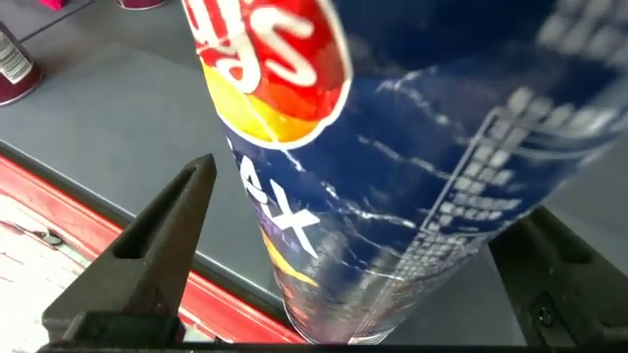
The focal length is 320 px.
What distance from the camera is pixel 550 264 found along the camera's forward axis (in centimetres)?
7.3

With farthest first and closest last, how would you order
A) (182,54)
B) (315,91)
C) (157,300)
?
1. (182,54)
2. (157,300)
3. (315,91)

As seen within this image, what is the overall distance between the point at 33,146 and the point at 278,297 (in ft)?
0.782

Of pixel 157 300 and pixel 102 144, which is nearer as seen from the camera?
pixel 157 300

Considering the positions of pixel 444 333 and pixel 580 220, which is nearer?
pixel 444 333

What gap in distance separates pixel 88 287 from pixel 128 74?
12.18 inches

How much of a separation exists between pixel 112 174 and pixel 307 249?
226mm

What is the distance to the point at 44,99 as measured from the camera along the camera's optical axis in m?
0.291

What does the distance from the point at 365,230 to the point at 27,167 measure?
30.1cm

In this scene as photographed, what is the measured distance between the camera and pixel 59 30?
13.88 inches

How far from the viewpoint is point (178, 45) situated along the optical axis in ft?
1.129

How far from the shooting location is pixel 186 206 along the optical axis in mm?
92

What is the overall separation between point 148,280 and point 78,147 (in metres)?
0.249

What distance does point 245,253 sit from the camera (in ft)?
0.674

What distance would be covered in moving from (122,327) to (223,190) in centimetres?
18.0

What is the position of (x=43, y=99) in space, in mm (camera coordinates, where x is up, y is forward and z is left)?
(69, 291, 243)

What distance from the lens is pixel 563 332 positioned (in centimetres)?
6.9

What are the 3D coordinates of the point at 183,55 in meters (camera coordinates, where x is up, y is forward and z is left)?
(0.125, 0.334, 0.134)

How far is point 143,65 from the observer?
0.324 meters

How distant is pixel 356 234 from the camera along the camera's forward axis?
0.209 feet

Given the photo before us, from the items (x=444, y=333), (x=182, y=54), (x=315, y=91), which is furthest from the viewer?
(x=182, y=54)

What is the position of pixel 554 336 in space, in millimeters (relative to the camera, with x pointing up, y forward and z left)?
(-36, 72, -55)

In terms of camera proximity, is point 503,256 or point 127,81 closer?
point 503,256
